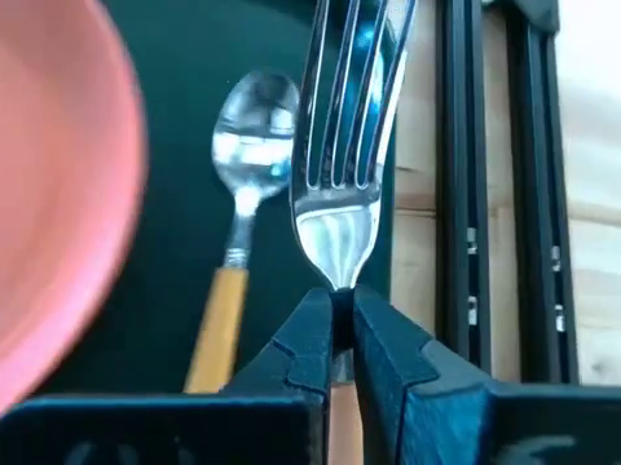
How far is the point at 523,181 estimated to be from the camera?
239mm

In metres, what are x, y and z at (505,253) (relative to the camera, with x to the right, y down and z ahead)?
(0.103, 0.011, 0.225)

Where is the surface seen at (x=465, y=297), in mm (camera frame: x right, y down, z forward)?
(76, 32, 209)

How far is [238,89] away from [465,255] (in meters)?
0.143

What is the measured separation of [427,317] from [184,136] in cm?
14.8

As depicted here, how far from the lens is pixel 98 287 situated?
5.74 inches

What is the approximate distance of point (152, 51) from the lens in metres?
0.209

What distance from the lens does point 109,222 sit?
6.06 inches

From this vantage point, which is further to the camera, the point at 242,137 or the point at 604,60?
the point at 604,60

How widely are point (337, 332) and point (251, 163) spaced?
13.1cm

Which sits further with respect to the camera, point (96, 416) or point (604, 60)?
point (604, 60)

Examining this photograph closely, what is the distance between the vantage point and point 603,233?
0.250 meters

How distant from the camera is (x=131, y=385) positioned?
17.3cm

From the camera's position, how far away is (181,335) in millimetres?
185

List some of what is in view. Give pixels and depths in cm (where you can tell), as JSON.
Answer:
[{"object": "spoon", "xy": [243, 154], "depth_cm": 20.5}, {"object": "fork", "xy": [338, 233]}]

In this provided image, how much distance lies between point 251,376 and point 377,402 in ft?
0.074

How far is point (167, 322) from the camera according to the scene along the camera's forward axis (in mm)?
184

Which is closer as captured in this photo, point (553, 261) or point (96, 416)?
point (96, 416)
